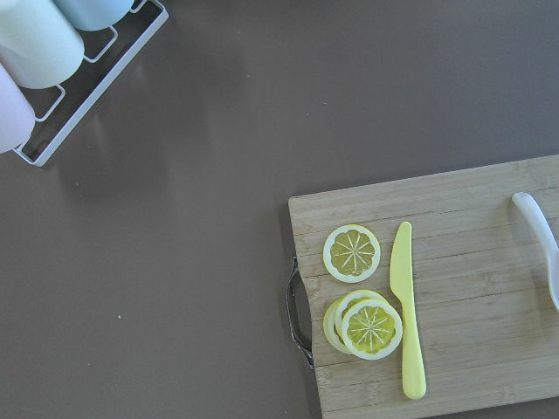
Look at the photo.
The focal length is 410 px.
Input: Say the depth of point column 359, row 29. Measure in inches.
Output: Roughly 17.9 inches from the viewpoint.
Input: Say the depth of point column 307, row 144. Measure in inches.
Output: Roughly 17.5 inches from the viewpoint.
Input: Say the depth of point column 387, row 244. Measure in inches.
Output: Roughly 16.4 inches from the viewpoint.
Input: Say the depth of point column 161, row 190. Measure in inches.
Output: Roughly 17.6 inches from the viewpoint.
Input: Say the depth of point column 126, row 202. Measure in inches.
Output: Roughly 17.6 inches from the viewpoint.
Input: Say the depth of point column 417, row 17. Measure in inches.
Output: Roughly 17.9 inches from the viewpoint.
